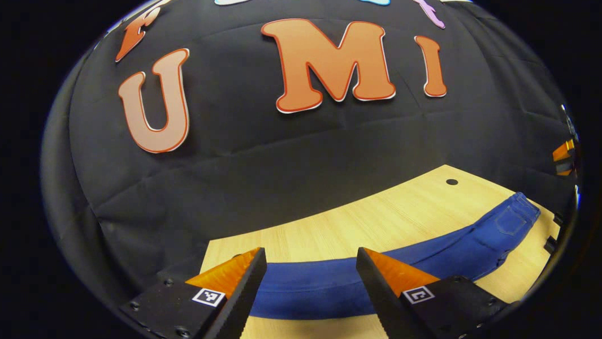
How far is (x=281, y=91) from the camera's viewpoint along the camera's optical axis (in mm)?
416

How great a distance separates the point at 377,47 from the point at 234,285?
625mm

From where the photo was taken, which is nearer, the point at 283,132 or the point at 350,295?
the point at 350,295

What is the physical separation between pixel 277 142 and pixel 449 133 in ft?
2.49

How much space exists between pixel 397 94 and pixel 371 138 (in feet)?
0.62

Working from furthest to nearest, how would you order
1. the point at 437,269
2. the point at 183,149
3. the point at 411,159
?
the point at 411,159
the point at 183,149
the point at 437,269

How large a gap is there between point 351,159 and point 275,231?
0.38m

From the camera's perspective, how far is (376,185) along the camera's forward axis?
0.64m

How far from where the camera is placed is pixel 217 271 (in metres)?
0.10

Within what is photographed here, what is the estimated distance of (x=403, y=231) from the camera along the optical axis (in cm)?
44.0

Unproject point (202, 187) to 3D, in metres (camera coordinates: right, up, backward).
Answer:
(-0.302, -0.060, -0.493)

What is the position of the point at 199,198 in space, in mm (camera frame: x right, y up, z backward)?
(-322, -101, -504)

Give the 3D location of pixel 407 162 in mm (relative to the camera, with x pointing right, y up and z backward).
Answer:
(420, 36, -624)

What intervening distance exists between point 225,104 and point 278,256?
0.50 m

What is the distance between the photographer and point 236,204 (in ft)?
1.79

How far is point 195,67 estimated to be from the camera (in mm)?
329

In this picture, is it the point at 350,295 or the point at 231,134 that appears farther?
the point at 231,134

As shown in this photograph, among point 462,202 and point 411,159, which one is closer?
point 462,202

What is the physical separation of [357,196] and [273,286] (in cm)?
45.6

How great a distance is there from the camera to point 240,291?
0.251ft

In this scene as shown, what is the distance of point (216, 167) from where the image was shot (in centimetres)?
47.7

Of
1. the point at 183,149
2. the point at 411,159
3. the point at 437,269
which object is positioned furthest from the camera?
the point at 411,159

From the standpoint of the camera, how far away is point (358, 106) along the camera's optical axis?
0.47m
